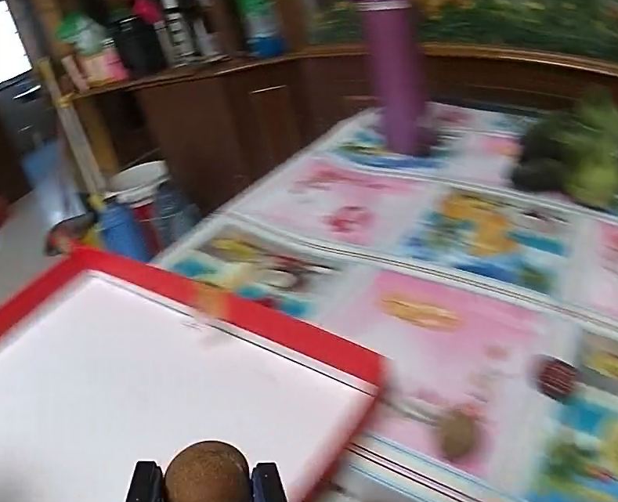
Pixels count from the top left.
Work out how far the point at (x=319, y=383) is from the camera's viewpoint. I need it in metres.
0.253 m

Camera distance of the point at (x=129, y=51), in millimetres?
1540 mm

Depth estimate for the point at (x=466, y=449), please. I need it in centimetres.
20.0 cm

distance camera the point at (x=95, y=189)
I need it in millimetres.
2086 mm

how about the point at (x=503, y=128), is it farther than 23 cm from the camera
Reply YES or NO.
YES

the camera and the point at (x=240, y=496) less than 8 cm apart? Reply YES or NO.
NO

